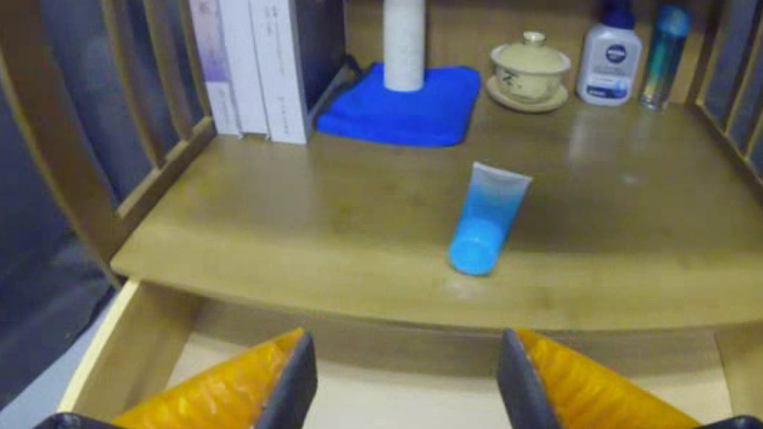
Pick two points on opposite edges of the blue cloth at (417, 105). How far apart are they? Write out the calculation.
Actual span: about 13.8 cm
Edges: (330, 104), (472, 106)
Apparent span = sqrt((472 - 330)^2 + (106 - 104)^2) = 142 px
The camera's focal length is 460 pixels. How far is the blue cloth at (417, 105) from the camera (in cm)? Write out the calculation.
Depth = focal length * actual span / apparent span = 460 * 13.8 / 142 = 44.7 cm
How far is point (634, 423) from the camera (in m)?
0.08
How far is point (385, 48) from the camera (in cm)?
48.4
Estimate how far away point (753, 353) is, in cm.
26.8
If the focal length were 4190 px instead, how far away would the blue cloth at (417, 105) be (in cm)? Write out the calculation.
Depth = focal length * actual span / apparent span = 4190 * 13.8 / 142 = 407.2 cm
